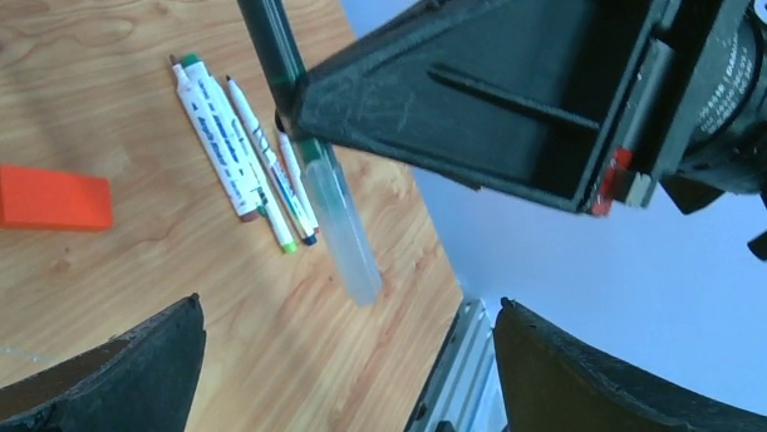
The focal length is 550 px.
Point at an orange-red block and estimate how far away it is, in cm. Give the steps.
Pixel: (40, 199)
Opposite edges: (47, 228), (50, 171)
Size in the image = √((50 - 47)² + (228 - 171)²) = 57 px
True size ≈ 2.6 cm
Distance = focal length · true size / size in the image = 550 · 2.6 / 57 = 25.1 cm
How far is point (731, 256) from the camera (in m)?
0.565
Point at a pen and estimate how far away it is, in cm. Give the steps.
Pixel: (265, 151)
Opposite edges: (227, 78), (313, 243)
Size in the image = √((313 - 227)² + (243 - 78)²) = 186 px
True size ≈ 13.0 cm
Distance = focal length · true size / size in the image = 550 · 13.0 / 186 = 38.4 cm
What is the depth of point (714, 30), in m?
0.137
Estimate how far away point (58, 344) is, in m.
0.238
